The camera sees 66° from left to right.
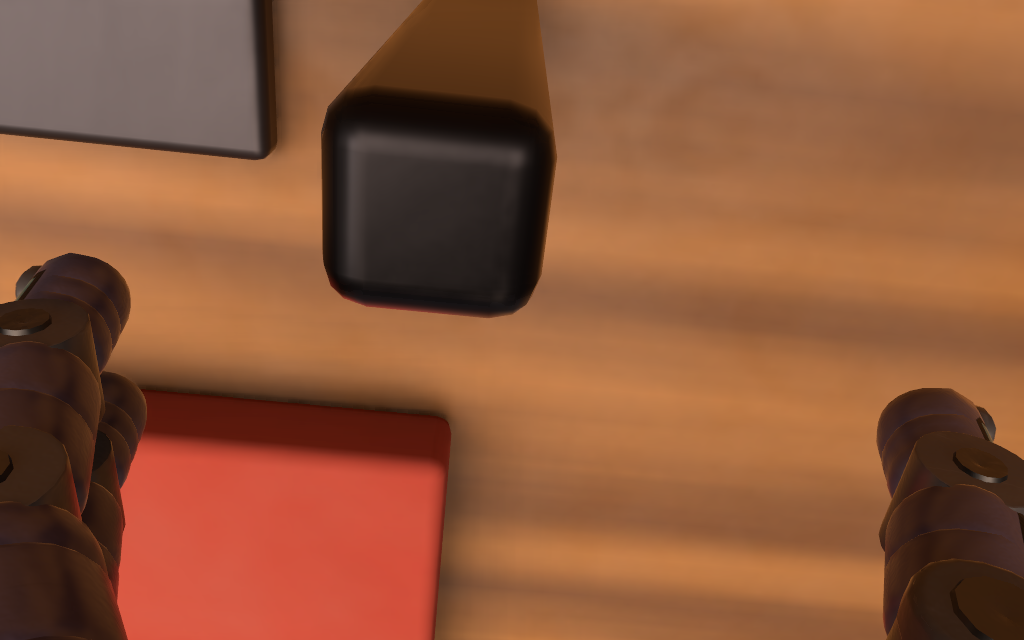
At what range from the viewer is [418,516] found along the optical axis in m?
0.180

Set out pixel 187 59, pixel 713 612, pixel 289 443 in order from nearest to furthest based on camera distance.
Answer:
pixel 187 59
pixel 289 443
pixel 713 612

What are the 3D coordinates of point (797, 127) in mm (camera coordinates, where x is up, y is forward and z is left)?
(39, 159, -57)

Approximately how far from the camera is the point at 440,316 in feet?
0.591

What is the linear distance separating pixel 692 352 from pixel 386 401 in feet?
0.242

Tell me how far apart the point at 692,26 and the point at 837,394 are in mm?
94

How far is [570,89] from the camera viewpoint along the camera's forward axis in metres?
0.155

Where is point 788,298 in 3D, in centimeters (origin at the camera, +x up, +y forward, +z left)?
(0.5, 17.7, -6.2)

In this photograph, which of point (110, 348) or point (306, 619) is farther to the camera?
point (306, 619)

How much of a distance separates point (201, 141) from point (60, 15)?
3.1cm

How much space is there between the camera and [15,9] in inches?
5.59

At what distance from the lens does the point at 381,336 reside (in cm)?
18.3

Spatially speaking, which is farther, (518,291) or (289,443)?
(289,443)

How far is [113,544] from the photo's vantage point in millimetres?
75

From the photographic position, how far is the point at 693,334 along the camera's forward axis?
0.596 ft

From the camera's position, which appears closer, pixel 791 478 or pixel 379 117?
pixel 379 117

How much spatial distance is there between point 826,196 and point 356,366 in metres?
0.111

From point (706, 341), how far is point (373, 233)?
13.5 centimetres

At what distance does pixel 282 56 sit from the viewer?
0.153 meters

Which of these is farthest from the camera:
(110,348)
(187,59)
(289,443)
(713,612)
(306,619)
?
(713,612)

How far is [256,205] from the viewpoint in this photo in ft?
0.551

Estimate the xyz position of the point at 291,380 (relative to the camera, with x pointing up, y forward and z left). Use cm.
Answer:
(-1.4, 18.9, 5.3)

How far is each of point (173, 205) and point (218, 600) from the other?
96 millimetres
